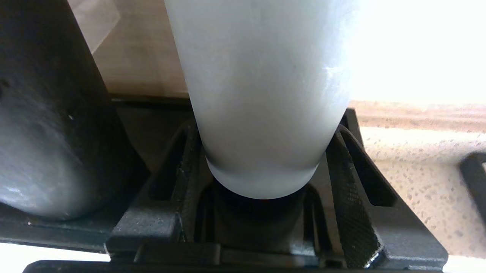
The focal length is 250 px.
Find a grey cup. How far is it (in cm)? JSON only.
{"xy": [262, 94], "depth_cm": 5.1}
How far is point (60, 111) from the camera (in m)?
0.089
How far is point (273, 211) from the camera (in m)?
0.131
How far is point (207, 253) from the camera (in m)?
0.046
